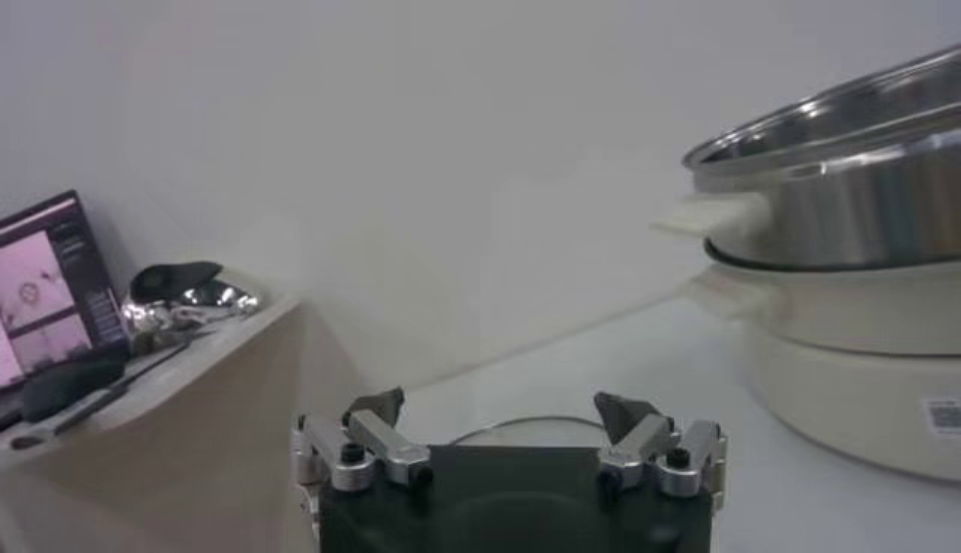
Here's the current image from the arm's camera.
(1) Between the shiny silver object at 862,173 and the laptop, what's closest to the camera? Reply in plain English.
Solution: I'd say the shiny silver object.
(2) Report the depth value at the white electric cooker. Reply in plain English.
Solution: Somewhere near 0.261 m.
